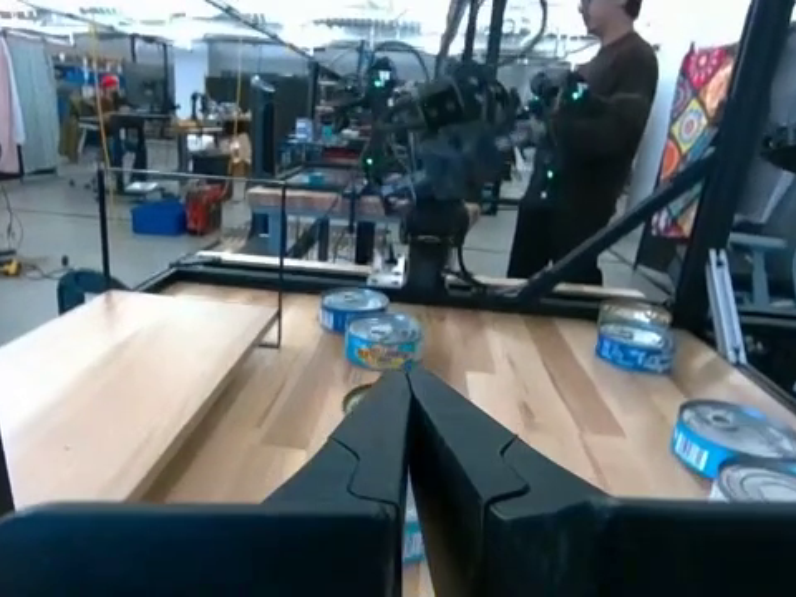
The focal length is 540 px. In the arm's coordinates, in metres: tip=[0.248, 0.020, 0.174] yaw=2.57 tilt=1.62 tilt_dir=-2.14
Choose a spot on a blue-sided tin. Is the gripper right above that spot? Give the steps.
Blue-sided tin: at (382, 339)
Where the gripper would land: below the picture
Offset right in the picture ≈ 0.017 m
Offset up in the picture ≈ 0.414 m
Picture right, in the arm's axes = (cos(yaw), sin(yaw)) = (cos(2.57), sin(2.57)) = (-0.841, 0.541)
Picture up, in the arm's axes = (-sin(yaw), cos(yaw)) = (-0.541, -0.841)
Move = offset right × picture right + offset up × picture up = 0.017 × (-0.841, 0.541) + 0.414 × (-0.541, -0.841) = (-0.238, -0.339) m
Target = tip + move = (0.248, 0.020) + (-0.238, -0.339) = (0.010, -0.319) m
Length of the move = √((-0.238)² + (-0.339)²) = 0.414 m
Lined up (within 0.02 m)? 0.414 ≥ 0.02, so no
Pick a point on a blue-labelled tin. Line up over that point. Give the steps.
Blue-labelled tin: at (725, 431)
Where the gripper would land: below the picture
Offset right in the picture ≈ 0.280 m
Offset up in the picture ≈ 0.268 m
Picture right, in the arm's axes = (cos(yaw), sin(yaw)) = (cos(2.57), sin(2.57)) = (-0.841, 0.541)
Picture up, in the arm's axes = (-sin(yaw), cos(yaw)) = (-0.541, -0.841)
Move = offset right × picture right + offset up × picture up = 0.280 × (-0.841, 0.541) + 0.268 × (-0.541, -0.841) = (-0.380, -0.074) m
Target = tip + move = (0.248, 0.020) + (-0.380, -0.074) = (-0.132, -0.054) m
Length of the move = √((-0.380)² + (-0.074)²) = 0.387 m
Lined up before the move (within 0.02 m)? 0.387 ≥ 0.02, so no
